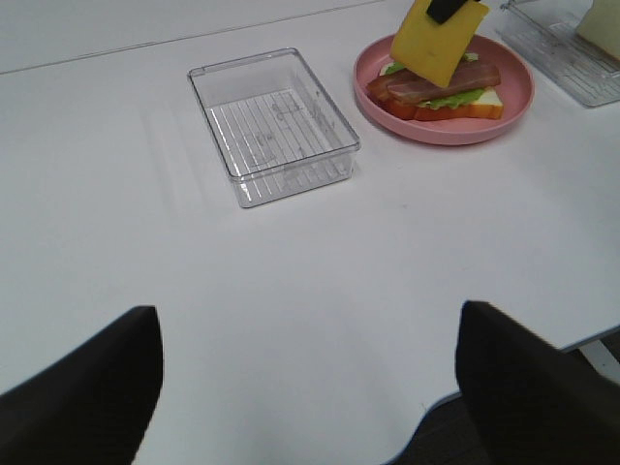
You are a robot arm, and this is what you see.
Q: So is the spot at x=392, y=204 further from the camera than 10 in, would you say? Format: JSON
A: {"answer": true}
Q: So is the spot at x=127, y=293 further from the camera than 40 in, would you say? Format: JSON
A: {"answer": false}
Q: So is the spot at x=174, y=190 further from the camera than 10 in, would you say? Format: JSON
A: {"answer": true}
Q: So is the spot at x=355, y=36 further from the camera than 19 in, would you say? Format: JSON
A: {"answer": true}
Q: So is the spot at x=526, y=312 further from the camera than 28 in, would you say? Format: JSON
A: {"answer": false}
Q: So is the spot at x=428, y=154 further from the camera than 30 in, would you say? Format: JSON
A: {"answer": false}
